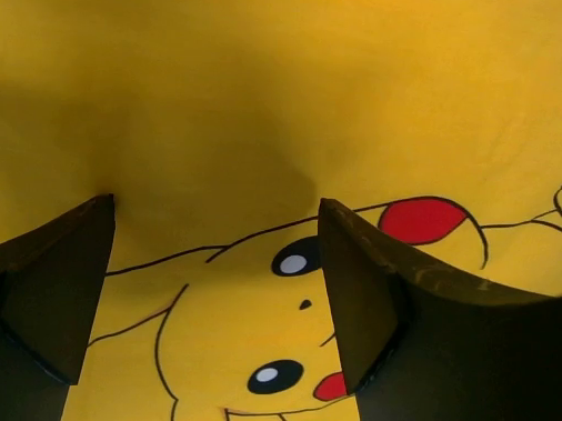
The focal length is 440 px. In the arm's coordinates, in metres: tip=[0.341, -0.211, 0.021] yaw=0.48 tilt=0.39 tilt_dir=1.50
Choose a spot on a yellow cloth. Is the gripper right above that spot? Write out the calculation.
Yellow cloth: pixel (227, 57)
Where the gripper would land: (211, 201)
Offset right in the image ≈ 0.006 m
Offset up in the image ≈ 0.052 m
Image right, in the arm's axes = (cos(yaw), sin(yaw)) = (cos(0.48), sin(0.48)) = (0.887, 0.462)
Image up, in the arm's axes = (-sin(yaw), cos(yaw)) = (-0.462, 0.887)
Move = offset right × image right + offset up × image up = 0.006 × (0.887, 0.462) + 0.052 × (-0.462, 0.887) = (-0.019, 0.049) m
New position = tip + move = (0.341, -0.211) + (-0.019, 0.049) = (0.322, -0.162) m
Distance to move = √((-0.019)² + 0.049²) = 0.053 m
Lined up (within 0.02 m)? 0.053 ≥ 0.02, so no
